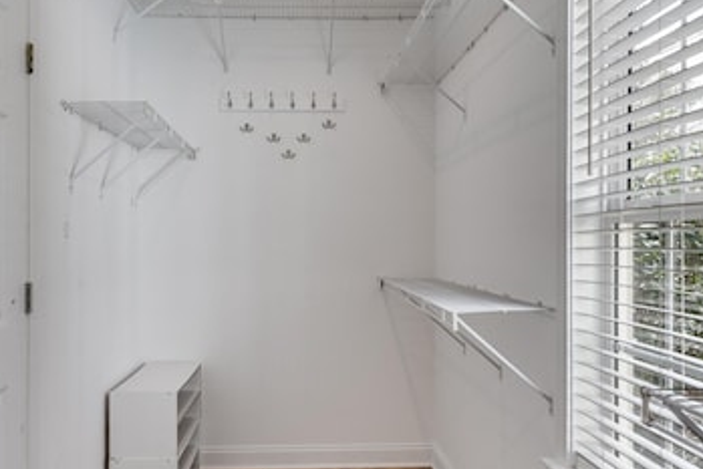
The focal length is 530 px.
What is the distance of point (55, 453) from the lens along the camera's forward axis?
5.99 feet

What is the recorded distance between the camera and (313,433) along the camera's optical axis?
2985 mm

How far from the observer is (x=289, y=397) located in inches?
117

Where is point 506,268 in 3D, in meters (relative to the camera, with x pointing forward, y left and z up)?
(2.09, -0.58, -0.14)

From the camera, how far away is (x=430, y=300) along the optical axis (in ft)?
6.72

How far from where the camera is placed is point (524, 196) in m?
1.94

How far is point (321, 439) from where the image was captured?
299 centimetres

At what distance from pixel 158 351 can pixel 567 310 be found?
7.17 feet

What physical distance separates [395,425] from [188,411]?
1174 mm

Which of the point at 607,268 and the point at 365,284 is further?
the point at 365,284

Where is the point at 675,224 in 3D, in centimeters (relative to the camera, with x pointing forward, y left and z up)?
(123, -70, 2)

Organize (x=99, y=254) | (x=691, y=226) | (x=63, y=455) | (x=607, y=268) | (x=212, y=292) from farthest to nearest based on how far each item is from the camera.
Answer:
(x=212, y=292) → (x=99, y=254) → (x=63, y=455) → (x=607, y=268) → (x=691, y=226)

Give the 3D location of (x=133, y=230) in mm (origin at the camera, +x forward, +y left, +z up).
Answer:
(2810, 1201, 19)

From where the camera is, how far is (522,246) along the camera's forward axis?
195cm

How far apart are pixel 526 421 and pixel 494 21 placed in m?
1.53

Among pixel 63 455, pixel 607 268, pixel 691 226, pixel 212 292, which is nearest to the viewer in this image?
pixel 691 226

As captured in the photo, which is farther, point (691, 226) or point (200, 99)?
point (200, 99)

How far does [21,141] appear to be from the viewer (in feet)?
5.31

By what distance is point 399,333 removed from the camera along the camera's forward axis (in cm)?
307

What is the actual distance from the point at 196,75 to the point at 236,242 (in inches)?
38.1

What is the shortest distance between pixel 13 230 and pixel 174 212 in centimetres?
136

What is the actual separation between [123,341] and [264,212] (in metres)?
1.03

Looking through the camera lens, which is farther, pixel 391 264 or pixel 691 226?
pixel 391 264
